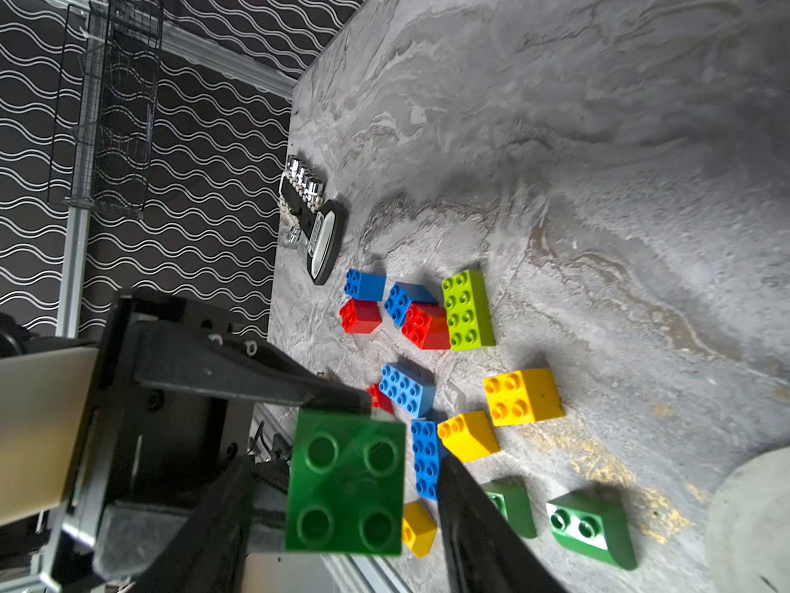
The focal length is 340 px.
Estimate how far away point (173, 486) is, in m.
0.126
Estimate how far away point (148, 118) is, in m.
0.702
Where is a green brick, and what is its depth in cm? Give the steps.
Location: (346, 489)
Opposite edges: (290, 479), (403, 484)
Apparent size = sqrt((403 - 290)^2 + (484 - 479)^2) = 113 px
Physical size: about 3.1 cm
Distance = focal length * physical size / apparent size = 340 * 3.1 / 113 = 9.3 cm
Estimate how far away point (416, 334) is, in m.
0.316
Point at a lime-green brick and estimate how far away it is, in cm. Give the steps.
Location: (466, 296)
Opposite edges: (460, 273), (473, 348)
Apparent size = sqrt((473 - 460)^2 + (348 - 273)^2) = 76 px
Physical size: about 6.3 cm
Distance = focal length * physical size / apparent size = 340 * 6.3 / 76 = 28.2 cm
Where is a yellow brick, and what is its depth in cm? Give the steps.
Location: (522, 394)
Opposite edges: (488, 404), (557, 390)
Apparent size = sqrt((557 - 488)^2 + (404 - 390)^2) = 70 px
Physical size: about 4.9 cm
Distance = focal length * physical size / apparent size = 340 * 4.9 / 70 = 23.8 cm
